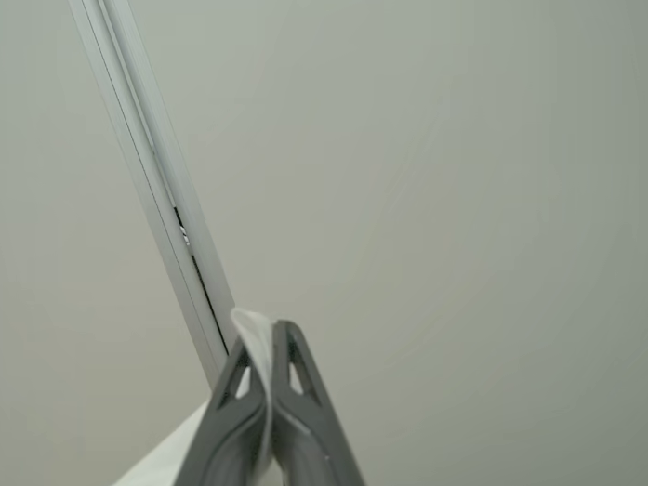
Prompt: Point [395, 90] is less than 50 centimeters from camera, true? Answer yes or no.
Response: no

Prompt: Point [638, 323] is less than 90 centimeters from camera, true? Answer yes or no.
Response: yes

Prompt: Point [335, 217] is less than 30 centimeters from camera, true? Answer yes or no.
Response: no

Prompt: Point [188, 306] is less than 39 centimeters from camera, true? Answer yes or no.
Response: no

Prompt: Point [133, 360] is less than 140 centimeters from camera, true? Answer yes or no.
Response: yes

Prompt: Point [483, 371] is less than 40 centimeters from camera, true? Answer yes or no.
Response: no

